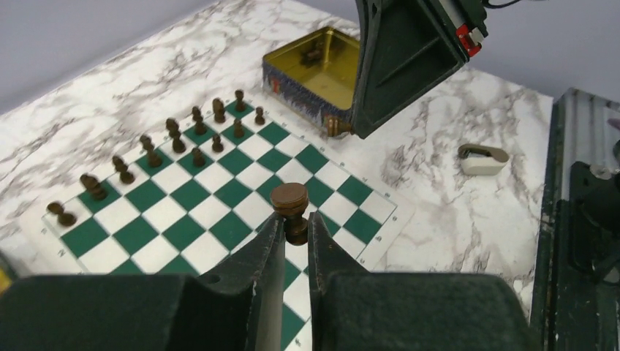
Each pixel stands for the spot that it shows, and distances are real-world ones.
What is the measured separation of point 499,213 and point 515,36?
392 mm

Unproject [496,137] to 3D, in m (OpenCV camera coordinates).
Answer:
(0.301, -0.069, 0.518)

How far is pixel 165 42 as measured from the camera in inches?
22.87

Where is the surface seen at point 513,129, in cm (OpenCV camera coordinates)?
(34.2, -8.5, 53.5)

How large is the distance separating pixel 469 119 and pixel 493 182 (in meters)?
0.133

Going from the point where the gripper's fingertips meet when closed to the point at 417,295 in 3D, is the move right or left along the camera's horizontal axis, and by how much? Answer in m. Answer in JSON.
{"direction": "right", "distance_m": 0.018}

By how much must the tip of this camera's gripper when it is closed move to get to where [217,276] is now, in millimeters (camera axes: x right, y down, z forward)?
(-15, 4, -75)

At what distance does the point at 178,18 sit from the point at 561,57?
0.749 meters

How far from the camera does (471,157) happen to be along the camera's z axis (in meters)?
0.457

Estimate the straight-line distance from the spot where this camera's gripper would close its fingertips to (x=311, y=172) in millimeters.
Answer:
282

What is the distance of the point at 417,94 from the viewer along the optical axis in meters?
0.214

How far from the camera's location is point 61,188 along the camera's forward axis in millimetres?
376

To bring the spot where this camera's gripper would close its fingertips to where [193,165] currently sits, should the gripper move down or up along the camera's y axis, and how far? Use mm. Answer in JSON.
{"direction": "up", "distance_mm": 37}

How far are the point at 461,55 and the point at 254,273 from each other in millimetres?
191

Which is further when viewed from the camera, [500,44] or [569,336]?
[500,44]

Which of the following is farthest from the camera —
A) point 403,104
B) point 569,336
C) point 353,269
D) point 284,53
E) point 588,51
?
point 588,51

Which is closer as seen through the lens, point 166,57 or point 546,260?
point 546,260

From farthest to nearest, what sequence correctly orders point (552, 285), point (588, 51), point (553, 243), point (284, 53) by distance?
point (588, 51), point (284, 53), point (553, 243), point (552, 285)

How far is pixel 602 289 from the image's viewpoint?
14.57 inches

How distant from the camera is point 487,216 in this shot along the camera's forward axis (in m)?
0.420

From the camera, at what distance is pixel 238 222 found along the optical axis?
0.373 m

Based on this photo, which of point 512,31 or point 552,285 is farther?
point 512,31

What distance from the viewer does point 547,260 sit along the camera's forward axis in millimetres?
389

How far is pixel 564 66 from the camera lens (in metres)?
0.598

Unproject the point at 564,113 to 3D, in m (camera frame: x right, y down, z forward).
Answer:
(0.466, -0.121, 0.580)

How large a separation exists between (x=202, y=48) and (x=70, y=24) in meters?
0.194

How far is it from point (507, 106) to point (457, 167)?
210 mm
